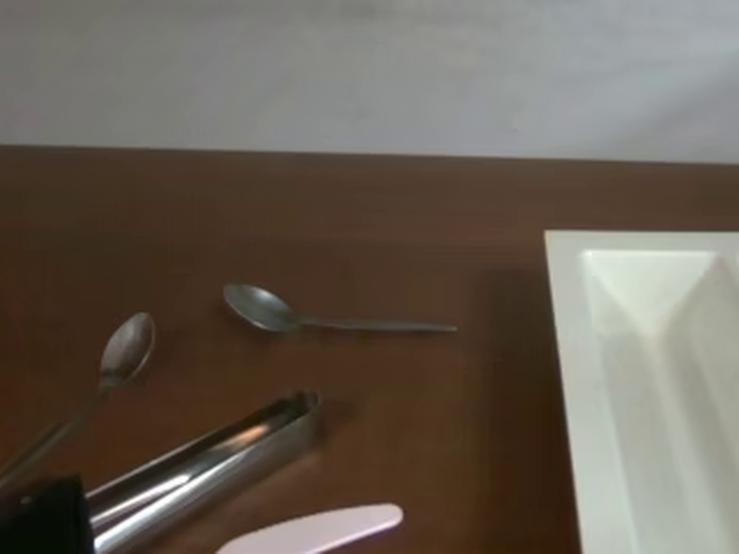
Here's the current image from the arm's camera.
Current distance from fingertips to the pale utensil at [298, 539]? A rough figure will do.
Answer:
about 223mm
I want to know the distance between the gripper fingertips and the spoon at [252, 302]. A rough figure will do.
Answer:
about 344mm
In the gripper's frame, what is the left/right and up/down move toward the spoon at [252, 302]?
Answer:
110mm left, then 140mm down
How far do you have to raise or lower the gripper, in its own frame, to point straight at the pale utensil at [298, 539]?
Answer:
161mm down
